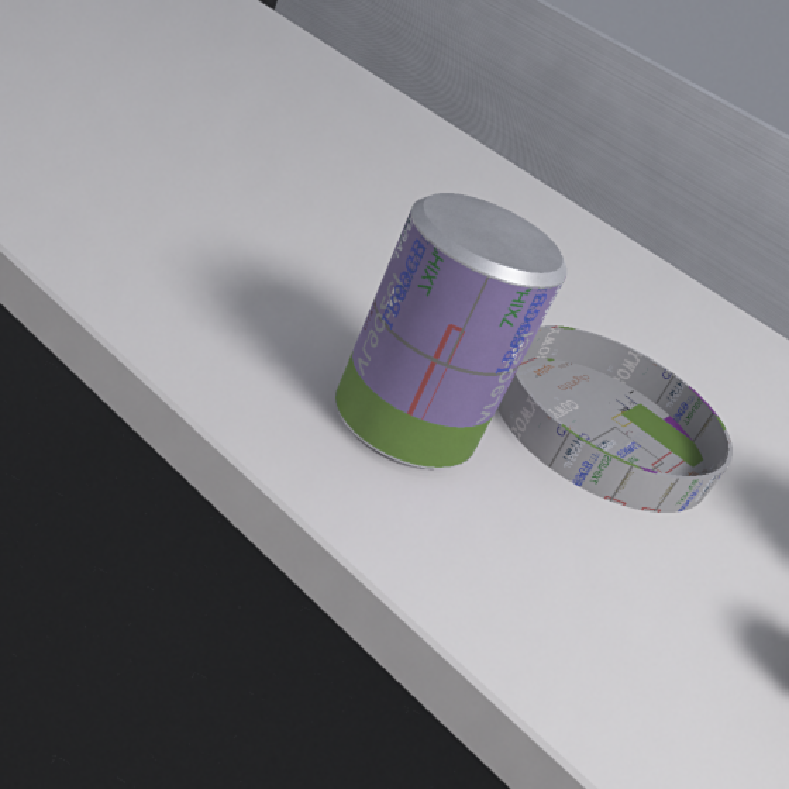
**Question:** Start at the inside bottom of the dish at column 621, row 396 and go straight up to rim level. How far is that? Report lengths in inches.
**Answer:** roughly 0.9 inches

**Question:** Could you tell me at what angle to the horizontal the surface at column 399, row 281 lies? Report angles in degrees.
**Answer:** roughly 90 deg

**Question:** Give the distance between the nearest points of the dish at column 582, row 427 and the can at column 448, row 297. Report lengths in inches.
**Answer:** roughly 1.1 inches

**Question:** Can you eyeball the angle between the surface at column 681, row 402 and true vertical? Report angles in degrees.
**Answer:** roughly 1 deg

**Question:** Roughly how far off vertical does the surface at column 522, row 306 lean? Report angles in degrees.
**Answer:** roughly 0 deg

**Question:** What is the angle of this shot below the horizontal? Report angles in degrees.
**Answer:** roughly 31 deg

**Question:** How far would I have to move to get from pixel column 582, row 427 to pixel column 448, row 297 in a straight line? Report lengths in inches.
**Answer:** roughly 6.6 inches

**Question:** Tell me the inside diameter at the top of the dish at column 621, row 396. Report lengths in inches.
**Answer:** roughly 5.1 inches

